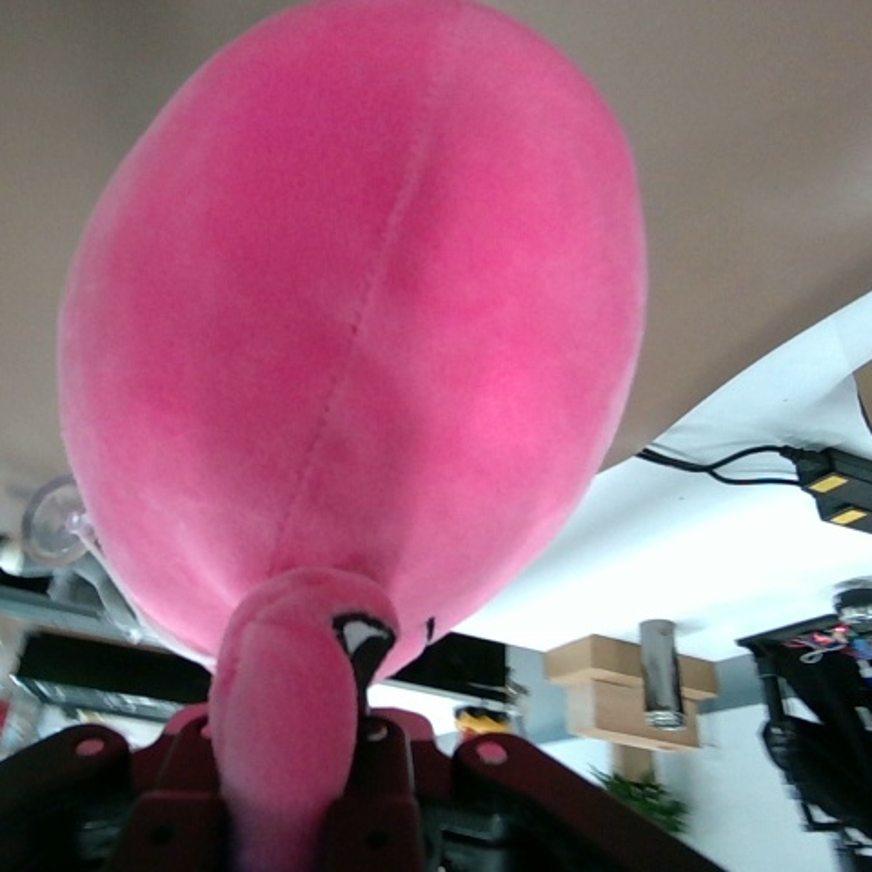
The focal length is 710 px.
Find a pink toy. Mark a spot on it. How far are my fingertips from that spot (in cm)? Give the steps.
Where the fingertips would meet: at (311, 709), depth ≈ 16.4 cm
Pink toy: at (353, 317), depth ≈ 13.4 cm
Forward = object depth − fingertip depth = 13.4 − 16.4 = -3.0 cm
Right of the fingertips ≈ 1.0 cm
Down from the fingertips ≈ -8.6 cm
Straight-line distance = √(forward² + right² + down²) = √((-3.0)² + 1.0² + (-8.6)²) = 9.2 cm
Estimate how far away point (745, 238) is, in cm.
48.6
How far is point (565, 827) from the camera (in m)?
0.09
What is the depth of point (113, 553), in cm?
15.4
